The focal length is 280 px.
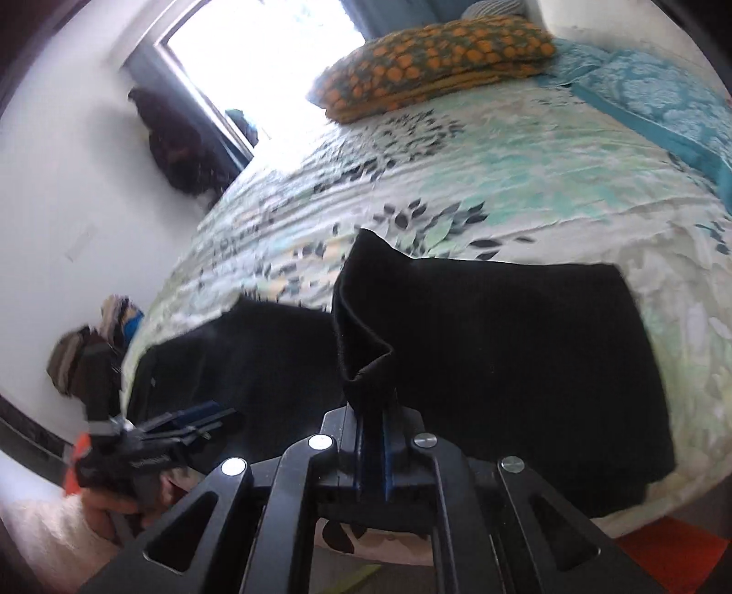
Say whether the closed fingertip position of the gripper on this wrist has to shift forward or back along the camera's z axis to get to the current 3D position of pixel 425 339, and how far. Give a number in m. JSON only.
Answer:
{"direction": "forward", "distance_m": 0.059}

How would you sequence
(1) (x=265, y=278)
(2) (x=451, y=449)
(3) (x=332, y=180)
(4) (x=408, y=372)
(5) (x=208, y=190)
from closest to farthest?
1. (2) (x=451, y=449)
2. (4) (x=408, y=372)
3. (1) (x=265, y=278)
4. (3) (x=332, y=180)
5. (5) (x=208, y=190)

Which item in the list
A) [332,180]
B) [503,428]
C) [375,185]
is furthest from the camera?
[332,180]

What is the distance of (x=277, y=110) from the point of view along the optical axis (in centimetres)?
248.2

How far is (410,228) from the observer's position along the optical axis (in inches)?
14.18

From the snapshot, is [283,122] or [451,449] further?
[283,122]

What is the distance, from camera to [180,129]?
1618mm

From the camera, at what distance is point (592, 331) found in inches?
5.44

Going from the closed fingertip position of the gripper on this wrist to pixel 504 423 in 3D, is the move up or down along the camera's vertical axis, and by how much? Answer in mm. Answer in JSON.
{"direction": "down", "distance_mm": 27}

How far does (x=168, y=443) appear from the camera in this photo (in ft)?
0.469

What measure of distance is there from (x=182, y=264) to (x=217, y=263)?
0.312m

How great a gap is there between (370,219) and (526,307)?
0.999 ft

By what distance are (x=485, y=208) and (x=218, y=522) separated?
38.2cm

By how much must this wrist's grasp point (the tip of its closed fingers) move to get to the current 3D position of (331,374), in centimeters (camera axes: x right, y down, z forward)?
(-3.6, 2.0, 12.5)

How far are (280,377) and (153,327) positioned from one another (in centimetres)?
61.5

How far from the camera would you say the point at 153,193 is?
172.4cm

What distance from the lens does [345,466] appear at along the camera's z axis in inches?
2.68

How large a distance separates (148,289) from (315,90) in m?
1.880

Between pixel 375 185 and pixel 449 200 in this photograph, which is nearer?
pixel 449 200

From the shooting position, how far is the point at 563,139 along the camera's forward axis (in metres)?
0.346

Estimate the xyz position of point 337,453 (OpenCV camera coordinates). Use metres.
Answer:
(-0.009, 0.038, 0.070)

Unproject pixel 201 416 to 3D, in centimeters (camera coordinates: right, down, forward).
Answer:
(-18.1, 11.0, 24.7)

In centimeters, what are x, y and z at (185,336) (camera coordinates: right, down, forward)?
(-29.6, 3.6, 38.2)

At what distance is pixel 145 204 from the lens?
165.8cm

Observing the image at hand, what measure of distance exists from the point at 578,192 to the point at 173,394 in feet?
2.090

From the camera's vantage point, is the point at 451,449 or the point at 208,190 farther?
the point at 208,190

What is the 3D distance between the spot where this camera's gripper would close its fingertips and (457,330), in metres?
0.082
